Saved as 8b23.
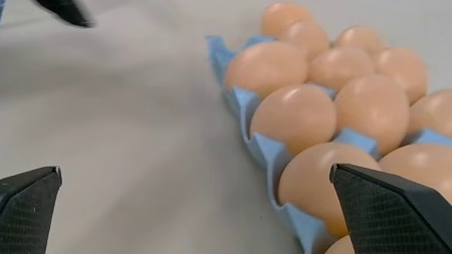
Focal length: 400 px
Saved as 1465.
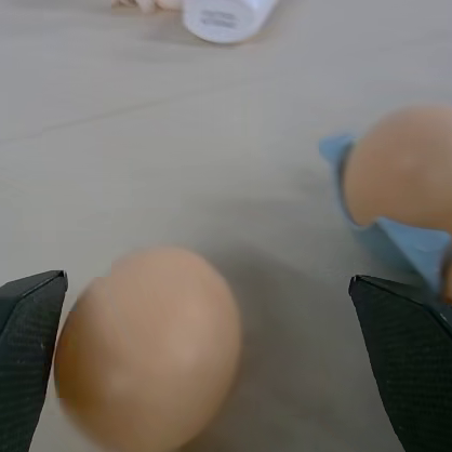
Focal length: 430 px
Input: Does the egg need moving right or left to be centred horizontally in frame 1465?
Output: Right
